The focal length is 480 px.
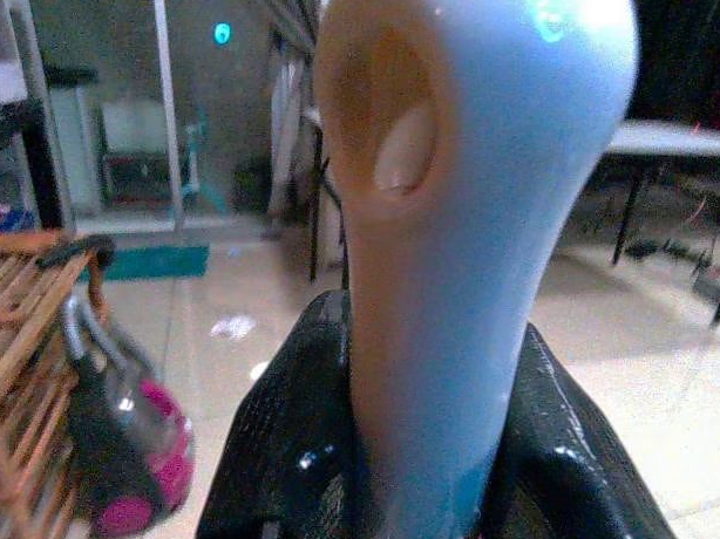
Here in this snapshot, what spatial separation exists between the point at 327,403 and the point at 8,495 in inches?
34.30

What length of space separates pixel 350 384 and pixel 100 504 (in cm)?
104.9

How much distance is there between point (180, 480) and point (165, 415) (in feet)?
0.433

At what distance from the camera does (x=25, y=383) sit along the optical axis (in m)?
0.936

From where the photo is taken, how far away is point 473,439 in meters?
0.058

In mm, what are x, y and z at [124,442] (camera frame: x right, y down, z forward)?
(-435, 320, 882)

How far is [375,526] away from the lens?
2.65 inches

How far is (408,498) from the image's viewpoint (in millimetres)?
63

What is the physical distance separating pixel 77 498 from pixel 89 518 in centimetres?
7.6

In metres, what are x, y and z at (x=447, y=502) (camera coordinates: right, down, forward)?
(0.011, 0.031, 0.063)

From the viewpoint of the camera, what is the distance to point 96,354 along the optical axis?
108.2cm

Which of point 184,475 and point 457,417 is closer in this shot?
point 457,417

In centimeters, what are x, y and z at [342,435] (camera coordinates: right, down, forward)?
(-0.2, 2.1, 6.1)

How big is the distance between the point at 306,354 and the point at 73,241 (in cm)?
114.7

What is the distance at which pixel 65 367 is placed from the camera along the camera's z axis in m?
0.963

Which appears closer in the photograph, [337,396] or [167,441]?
[337,396]

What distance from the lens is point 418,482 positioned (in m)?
0.061

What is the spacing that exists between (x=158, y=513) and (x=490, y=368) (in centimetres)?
108.3

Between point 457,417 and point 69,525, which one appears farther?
point 69,525

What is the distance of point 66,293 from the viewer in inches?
36.57

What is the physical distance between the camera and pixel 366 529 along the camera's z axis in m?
0.069
